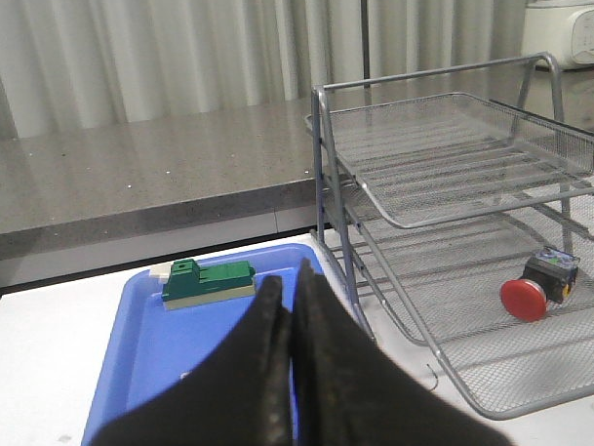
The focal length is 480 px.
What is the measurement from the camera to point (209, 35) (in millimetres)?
1158

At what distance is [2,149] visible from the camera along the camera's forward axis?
109.3 centimetres

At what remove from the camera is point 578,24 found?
3.771 ft

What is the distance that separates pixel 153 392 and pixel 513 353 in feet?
1.22

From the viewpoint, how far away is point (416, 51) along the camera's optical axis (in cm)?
131.0

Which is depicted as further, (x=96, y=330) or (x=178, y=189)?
(x=178, y=189)

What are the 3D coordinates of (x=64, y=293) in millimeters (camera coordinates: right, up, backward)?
(-333, -100, -697)

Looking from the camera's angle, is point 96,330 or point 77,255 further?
point 77,255

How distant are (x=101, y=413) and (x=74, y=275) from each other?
13.13 inches

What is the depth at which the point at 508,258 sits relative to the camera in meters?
0.64

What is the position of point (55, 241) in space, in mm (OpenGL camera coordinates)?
(-350, -26, -700)

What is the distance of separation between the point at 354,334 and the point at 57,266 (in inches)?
28.78

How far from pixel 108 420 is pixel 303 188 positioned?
420 mm

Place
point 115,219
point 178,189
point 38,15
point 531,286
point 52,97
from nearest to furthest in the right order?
point 531,286, point 115,219, point 178,189, point 38,15, point 52,97

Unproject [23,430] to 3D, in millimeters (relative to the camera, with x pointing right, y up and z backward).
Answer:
(-265, -201, -477)

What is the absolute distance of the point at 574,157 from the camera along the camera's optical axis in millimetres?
515

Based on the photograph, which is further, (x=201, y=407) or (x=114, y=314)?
(x=114, y=314)

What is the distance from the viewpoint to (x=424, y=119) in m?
0.74

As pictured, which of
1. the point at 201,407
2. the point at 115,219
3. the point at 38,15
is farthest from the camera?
the point at 38,15

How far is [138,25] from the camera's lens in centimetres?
111.6

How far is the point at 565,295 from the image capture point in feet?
1.38

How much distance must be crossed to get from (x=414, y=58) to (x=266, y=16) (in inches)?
16.84

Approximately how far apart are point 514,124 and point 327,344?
619 mm
